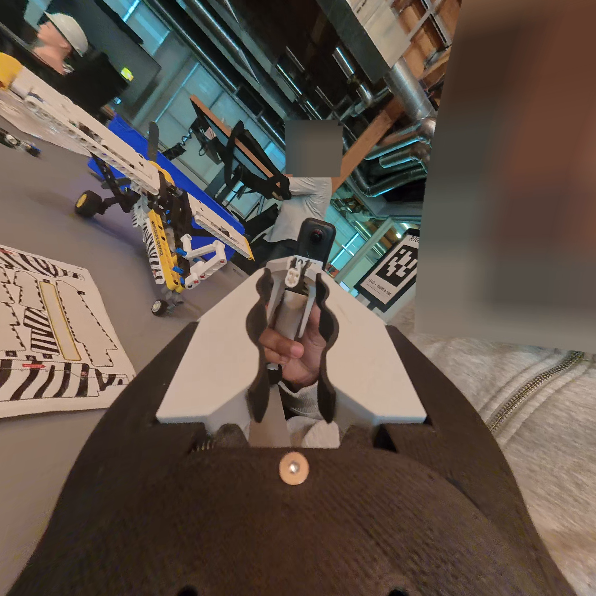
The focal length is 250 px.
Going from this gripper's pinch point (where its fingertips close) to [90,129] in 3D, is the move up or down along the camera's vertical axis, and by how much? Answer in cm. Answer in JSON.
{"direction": "up", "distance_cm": 13.6}

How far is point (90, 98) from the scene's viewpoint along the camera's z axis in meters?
1.802

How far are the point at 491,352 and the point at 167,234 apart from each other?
351 mm

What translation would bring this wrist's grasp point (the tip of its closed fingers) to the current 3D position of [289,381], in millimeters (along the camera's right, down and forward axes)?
(-11, 118, 159)

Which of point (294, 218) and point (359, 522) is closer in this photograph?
point (359, 522)

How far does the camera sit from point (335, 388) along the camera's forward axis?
0.071m

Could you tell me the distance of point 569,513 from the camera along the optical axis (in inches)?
5.50

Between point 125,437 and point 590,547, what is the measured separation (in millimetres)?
218

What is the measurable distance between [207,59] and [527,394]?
6951mm

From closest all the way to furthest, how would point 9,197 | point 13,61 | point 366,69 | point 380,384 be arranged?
point 380,384 < point 13,61 < point 9,197 < point 366,69

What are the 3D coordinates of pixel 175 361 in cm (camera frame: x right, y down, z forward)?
(-3.8, 2.0, 7.8)

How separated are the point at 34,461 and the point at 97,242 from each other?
239 millimetres

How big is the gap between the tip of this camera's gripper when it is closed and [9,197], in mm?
277

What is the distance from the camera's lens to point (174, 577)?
1.49 inches

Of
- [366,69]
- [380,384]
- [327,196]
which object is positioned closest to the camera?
[380,384]

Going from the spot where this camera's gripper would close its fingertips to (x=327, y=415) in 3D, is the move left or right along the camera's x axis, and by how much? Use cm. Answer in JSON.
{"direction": "right", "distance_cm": 3.1}

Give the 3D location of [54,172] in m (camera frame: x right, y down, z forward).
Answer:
(-0.327, -0.169, 0.337)

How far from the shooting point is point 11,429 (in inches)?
3.94

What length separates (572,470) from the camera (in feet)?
0.498

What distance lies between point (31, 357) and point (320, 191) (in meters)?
2.096

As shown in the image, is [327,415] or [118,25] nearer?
[327,415]

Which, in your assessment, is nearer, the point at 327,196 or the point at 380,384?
the point at 380,384

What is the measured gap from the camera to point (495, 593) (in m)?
0.037

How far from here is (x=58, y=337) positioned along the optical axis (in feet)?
0.473

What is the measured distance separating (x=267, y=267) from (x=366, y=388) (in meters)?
0.151

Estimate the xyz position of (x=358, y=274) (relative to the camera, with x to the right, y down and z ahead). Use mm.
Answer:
(1132, -445, 4688)

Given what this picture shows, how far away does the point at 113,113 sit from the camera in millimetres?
2881
